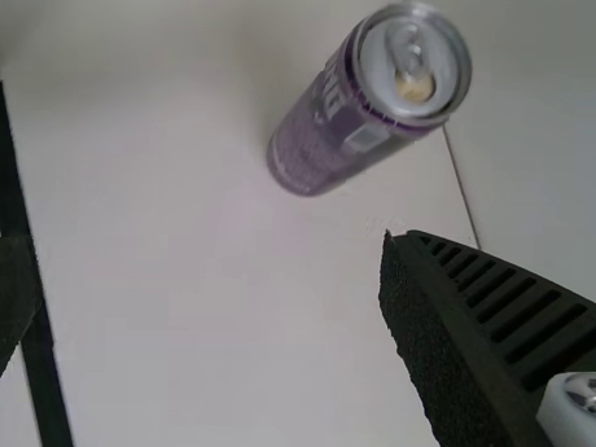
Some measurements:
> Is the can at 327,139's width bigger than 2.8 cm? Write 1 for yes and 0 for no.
1
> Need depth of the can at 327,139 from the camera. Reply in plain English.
Around 25.3 cm.
